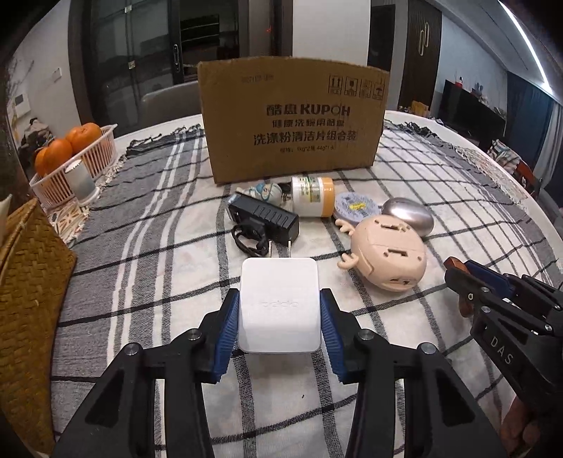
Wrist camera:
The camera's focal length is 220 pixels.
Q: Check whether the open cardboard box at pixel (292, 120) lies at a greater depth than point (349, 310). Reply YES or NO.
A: YES.
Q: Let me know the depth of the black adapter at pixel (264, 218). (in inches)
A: It's roughly 7.1 inches from the lens.
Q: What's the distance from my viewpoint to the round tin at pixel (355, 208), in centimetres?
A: About 20.2 centimetres from the camera.
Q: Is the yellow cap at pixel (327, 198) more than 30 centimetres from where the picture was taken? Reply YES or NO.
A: NO.
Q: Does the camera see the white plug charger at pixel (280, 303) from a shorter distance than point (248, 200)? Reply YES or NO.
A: YES.
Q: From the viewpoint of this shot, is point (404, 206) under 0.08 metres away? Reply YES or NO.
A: NO.
